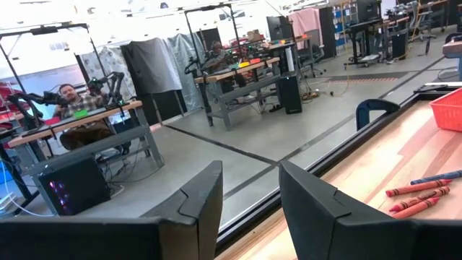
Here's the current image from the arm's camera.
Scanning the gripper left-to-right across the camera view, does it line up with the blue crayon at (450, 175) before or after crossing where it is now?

after

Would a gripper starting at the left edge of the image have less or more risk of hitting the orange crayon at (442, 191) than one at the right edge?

less

